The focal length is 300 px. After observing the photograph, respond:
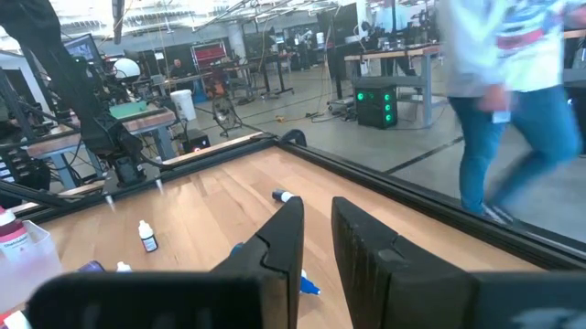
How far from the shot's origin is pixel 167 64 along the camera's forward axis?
4049mm

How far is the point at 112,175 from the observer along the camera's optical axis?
0.744m

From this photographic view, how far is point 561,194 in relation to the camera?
175.9 centimetres

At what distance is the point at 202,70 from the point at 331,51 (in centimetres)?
182.1

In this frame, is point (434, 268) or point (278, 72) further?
point (278, 72)

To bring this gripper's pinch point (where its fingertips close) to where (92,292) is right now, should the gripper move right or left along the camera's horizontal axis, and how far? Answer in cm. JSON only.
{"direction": "left", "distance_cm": 3.5}

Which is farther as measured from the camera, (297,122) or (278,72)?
(278,72)

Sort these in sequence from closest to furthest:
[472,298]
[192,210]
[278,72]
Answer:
[472,298]
[192,210]
[278,72]

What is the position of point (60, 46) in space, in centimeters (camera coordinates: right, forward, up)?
(-42.0, 53.8, 21.7)

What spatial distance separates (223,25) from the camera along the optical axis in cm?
414.5

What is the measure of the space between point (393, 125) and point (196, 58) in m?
2.800

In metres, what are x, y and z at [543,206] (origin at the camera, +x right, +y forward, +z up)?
(1.430, 1.675, -0.240)

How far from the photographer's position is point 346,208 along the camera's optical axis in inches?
3.69

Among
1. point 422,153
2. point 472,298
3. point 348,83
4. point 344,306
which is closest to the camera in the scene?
point 472,298

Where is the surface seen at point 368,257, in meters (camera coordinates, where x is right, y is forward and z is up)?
(0.018, 0.071, -0.022)

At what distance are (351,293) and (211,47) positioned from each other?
4.572m

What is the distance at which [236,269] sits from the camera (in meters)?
0.060

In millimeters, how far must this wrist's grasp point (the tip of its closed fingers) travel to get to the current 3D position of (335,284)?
240

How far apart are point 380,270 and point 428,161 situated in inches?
104.49

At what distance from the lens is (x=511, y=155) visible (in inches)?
89.51

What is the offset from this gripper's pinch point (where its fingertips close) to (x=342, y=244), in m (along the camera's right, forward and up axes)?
(0.005, -0.016, -0.006)

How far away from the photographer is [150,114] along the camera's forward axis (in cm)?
196.7

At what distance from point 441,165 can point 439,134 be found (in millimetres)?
729

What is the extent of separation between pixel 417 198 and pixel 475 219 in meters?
0.079

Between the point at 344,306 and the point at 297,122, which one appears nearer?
the point at 344,306

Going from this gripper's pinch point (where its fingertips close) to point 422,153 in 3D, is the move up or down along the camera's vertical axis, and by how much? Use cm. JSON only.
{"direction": "up", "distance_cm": 12.4}

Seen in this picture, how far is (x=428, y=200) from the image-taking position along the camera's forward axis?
16.05 inches
